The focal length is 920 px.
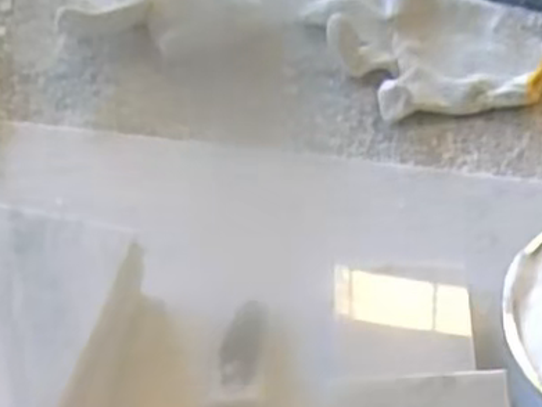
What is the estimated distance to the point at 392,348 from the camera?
493mm

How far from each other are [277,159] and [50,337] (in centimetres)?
24.1

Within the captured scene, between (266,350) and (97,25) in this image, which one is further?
(97,25)

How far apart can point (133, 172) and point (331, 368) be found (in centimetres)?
19.7

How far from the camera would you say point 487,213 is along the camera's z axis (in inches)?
22.10

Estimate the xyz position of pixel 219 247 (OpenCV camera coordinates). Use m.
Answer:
(-0.031, 0.027, 0.556)

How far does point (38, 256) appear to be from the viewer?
1.448ft

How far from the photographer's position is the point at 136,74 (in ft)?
2.225

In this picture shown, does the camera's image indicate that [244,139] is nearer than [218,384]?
No

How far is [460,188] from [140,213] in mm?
202

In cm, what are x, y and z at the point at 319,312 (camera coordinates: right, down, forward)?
(2.8, 6.2, 51.8)

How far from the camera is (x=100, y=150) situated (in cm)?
61.4

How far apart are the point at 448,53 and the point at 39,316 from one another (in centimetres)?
37.2

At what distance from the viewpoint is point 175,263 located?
0.545m

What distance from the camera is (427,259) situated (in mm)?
540

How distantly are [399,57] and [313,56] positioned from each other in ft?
0.203

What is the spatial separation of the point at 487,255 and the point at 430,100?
135 mm

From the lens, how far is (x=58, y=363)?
1.334 ft

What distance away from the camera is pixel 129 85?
66.8 centimetres

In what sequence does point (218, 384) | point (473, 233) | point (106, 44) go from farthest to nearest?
point (106, 44) > point (473, 233) > point (218, 384)

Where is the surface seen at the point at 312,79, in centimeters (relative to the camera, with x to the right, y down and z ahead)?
(3.0, -8.7, 66.0)

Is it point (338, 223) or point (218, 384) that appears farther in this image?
point (338, 223)

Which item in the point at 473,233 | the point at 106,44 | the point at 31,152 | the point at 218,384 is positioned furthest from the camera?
the point at 106,44
